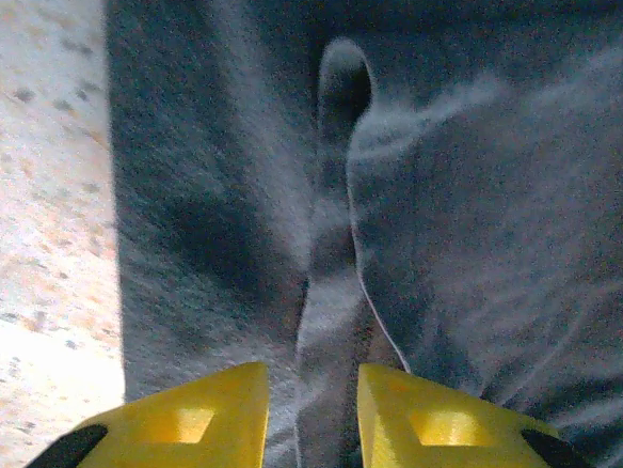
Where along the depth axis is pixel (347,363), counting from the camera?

4.8 inches

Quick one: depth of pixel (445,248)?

4.6 inches

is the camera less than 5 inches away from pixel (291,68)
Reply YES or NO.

YES

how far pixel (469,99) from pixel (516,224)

1.8 inches

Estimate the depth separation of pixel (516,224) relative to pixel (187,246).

1.0 inches

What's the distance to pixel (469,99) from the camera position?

3.8 inches

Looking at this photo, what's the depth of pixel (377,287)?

4.3 inches

